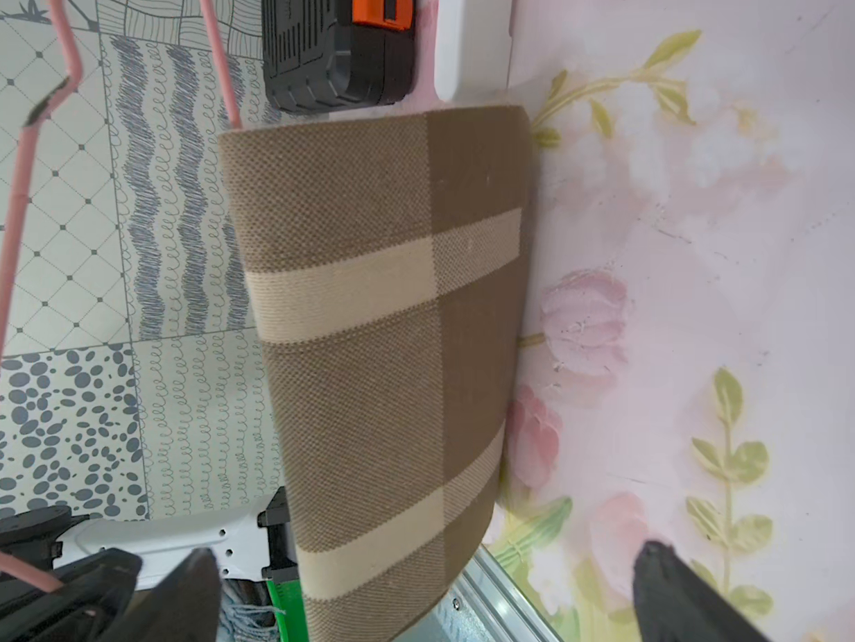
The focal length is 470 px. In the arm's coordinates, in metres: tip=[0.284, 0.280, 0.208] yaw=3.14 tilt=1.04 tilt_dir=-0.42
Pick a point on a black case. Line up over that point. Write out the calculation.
Black case: pixel (333, 65)
Where the gripper would land: (813, 411)
Gap right in the image ≈ -0.325 m
Gap up in the image ≈ 0.214 m
Image right, in the arm's axes = (cos(yaw), sin(yaw)) = (cos(3.14), sin(3.14)) = (-1.000, 0.002)
Image up, in the arm's axes = (-sin(yaw), cos(yaw)) = (-0.002, -1.000)
Move = gap right × image right + gap up × image up = -0.325 × (-1.000, 0.002) + 0.214 × (-0.002, -1.000) = (0.325, -0.215) m
New position = tip + move = (0.284, 0.280) + (0.325, -0.215) = (0.609, 0.065) m
Length of the move = √(0.325² + (-0.215)²) = 0.390 m
Lined up to begin with (within 0.02 m)? 0.390 ≥ 0.02, so no
